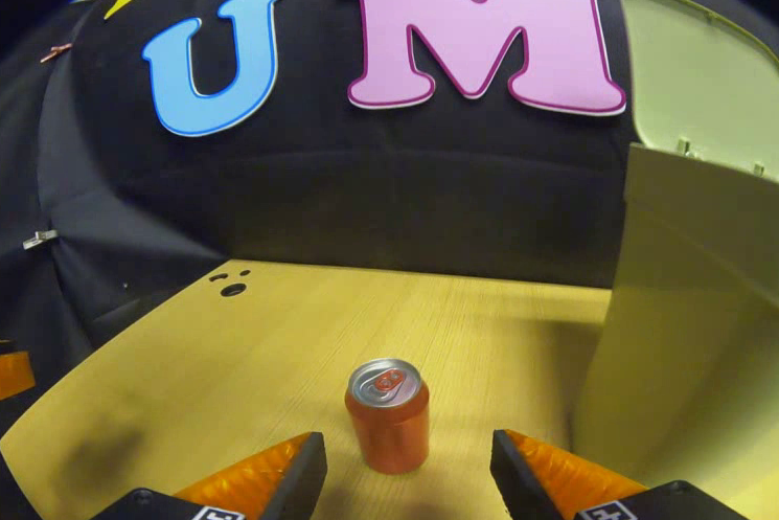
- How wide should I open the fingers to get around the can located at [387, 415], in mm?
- 57 mm
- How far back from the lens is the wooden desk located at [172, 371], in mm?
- 406 mm
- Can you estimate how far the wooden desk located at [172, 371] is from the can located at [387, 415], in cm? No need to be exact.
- 38 cm
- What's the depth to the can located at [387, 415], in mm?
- 224 mm
